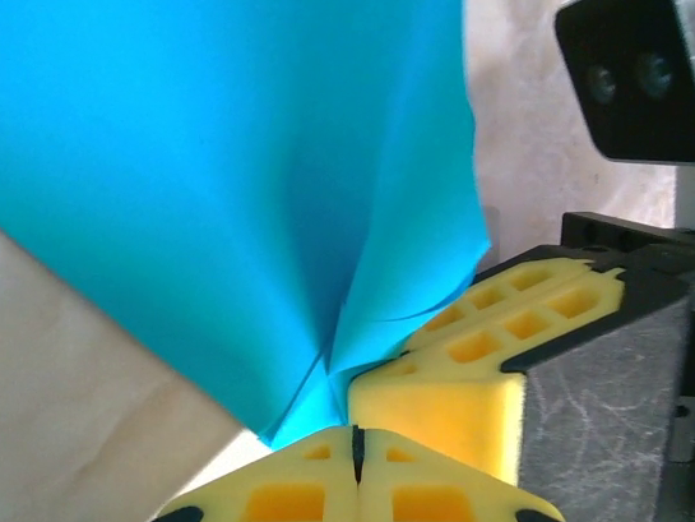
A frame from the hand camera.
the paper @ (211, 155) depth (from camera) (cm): 9
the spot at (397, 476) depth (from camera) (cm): 7
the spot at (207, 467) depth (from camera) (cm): 10
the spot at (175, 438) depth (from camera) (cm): 9
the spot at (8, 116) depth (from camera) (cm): 7
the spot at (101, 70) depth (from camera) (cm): 7
